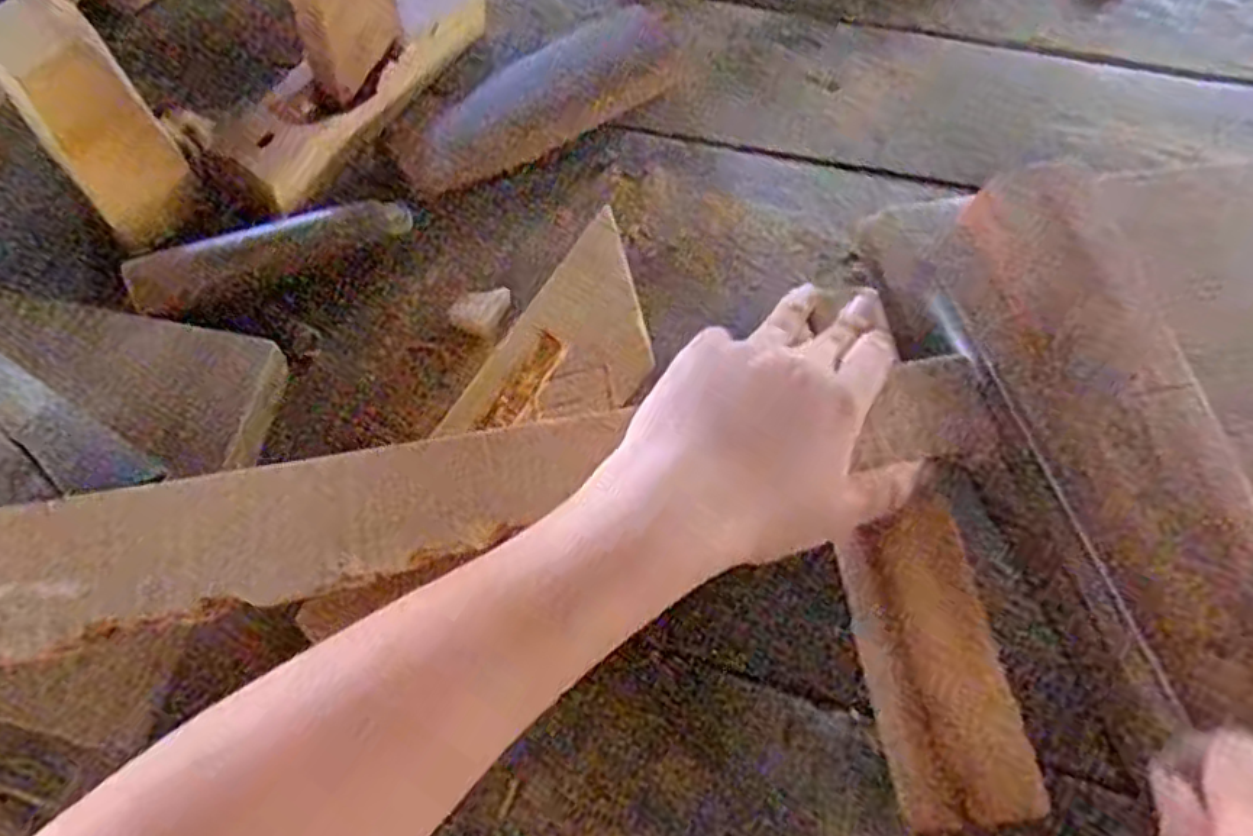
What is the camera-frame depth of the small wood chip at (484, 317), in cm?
44.1
